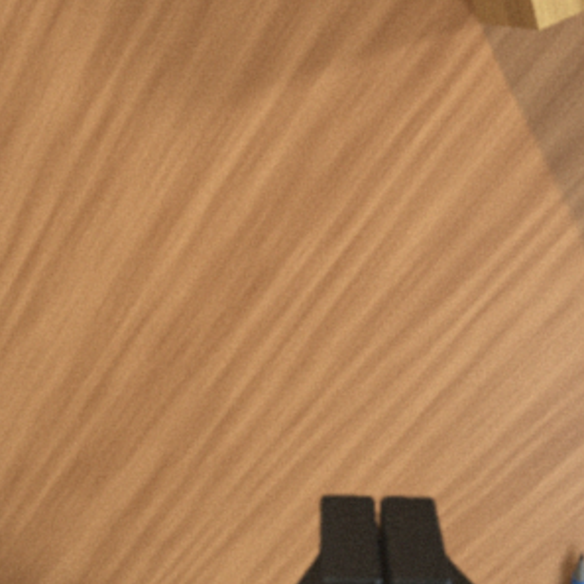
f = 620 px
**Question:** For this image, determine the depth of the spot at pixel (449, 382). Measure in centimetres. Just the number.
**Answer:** 24.9

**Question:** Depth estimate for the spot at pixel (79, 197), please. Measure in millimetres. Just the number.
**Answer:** 224

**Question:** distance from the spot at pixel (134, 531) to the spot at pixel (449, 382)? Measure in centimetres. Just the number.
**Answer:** 16.4

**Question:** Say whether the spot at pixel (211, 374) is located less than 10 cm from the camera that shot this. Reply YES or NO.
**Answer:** NO

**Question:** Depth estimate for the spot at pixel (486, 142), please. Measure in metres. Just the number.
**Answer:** 0.209

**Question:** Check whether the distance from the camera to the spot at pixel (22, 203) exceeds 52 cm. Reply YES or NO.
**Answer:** NO

